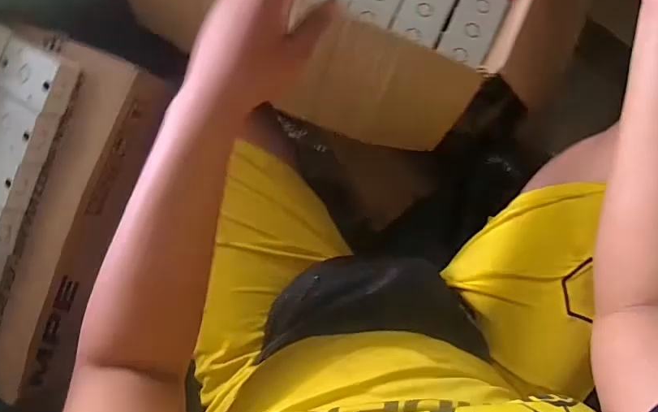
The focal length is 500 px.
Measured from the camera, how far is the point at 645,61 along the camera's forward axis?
314mm

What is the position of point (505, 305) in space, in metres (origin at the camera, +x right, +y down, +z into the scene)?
(0.160, 0.090, 0.427)

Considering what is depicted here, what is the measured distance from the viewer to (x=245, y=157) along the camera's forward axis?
523 millimetres

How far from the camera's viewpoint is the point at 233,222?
508mm

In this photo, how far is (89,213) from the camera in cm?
53.0

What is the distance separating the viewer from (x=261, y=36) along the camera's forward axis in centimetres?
35.5

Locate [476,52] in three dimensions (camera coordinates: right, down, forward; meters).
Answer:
(0.192, -0.202, 0.614)

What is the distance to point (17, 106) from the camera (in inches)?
19.54

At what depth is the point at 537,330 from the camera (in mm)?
400

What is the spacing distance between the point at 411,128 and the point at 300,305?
217mm

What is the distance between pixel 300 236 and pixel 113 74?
0.913 ft

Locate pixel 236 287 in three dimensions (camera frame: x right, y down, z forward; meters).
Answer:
(-0.094, 0.083, 0.498)

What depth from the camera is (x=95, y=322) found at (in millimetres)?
350

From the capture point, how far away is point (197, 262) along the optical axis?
374 mm
